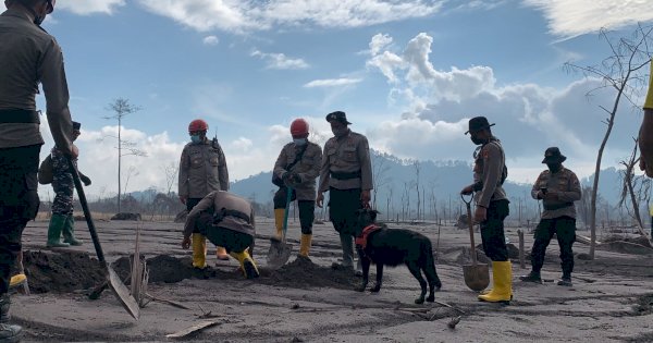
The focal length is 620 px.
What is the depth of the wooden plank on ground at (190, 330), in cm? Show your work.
Edge pixels: (169, 338), (221, 319)
Real size ≈ 35.5 cm
Size in pixels = √((221 - 169)² + (338 - 319)²) = 55 px
Depth = focal length · real size / size in pixels = 620 · 35.5 / 55 = 400.2 cm
